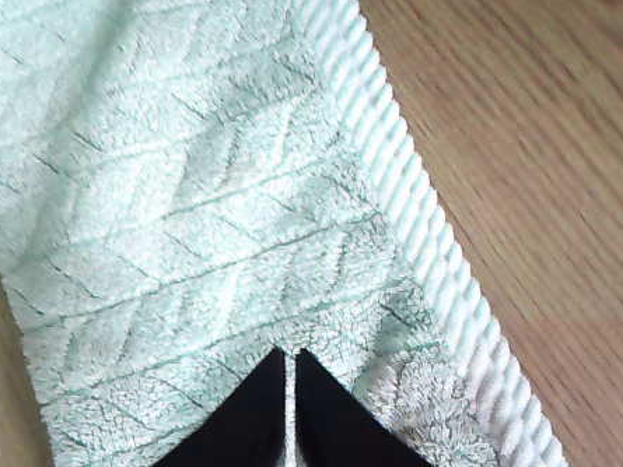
Let me check the distance from the hem @ 424,218 to pixel 357,464.
approx. 0.116 m

Range to the hem @ 424,218?
approx. 0.192 m

What's the depth to pixel 195,316?
approx. 0.194 m

What distance separates pixel 602,20 from the camera?
approx. 0.199 m

